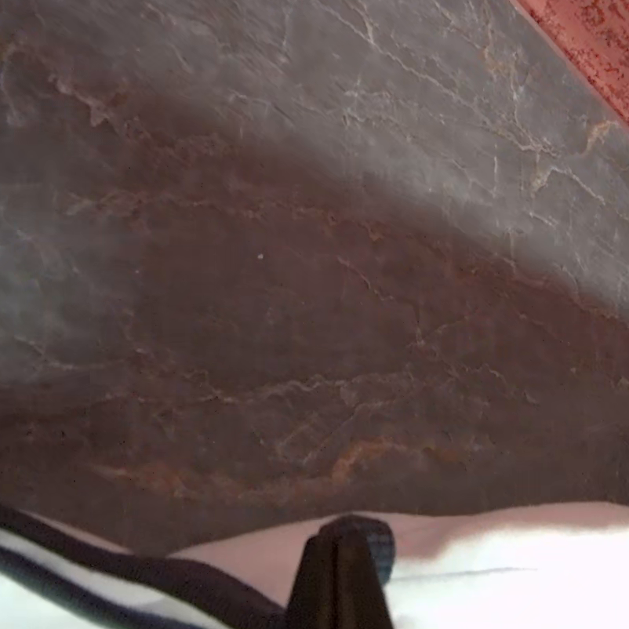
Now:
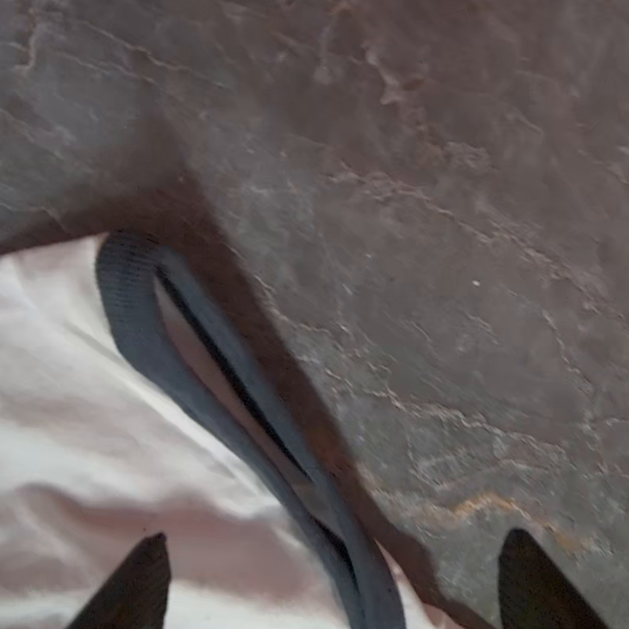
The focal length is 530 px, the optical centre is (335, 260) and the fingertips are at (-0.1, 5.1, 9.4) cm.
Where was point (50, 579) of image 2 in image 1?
out of view
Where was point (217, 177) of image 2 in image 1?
out of view
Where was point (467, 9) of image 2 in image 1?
[147, 17]
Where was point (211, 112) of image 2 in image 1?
out of view
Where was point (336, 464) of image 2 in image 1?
[186, 487]
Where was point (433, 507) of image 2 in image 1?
[306, 481]
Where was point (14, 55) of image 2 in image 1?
out of view
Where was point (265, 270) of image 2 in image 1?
[26, 328]
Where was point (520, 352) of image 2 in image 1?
[330, 302]
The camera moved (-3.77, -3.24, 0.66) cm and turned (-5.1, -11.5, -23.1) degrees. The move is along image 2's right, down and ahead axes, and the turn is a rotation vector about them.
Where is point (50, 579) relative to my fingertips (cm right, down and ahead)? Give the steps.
In image 1: out of view, so can't triangulate
Depth ≈ 17.0 cm
Right of the camera ≈ -9.2 cm
Down from the camera ≈ 9.6 cm
Offset = (right, down, depth) - fingertips = (-9.2, 9.6, 17.0) - (-0.1, 5.1, 9.4) = (-9.1, 4.5, 7.6) cm
Between the fingers? no
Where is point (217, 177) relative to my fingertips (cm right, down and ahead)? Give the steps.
In image 1: out of view, so can't triangulate
Depth ≈ 17.1 cm
Right of the camera ≈ -3.8 cm
Down from the camera ≈ -2.5 cm
Offset = (right, down, depth) - fingertips = (-3.8, -2.5, 17.1) - (-0.1, 5.1, 9.4) = (-3.7, -7.6, 7.7) cm
Between the fingers? no
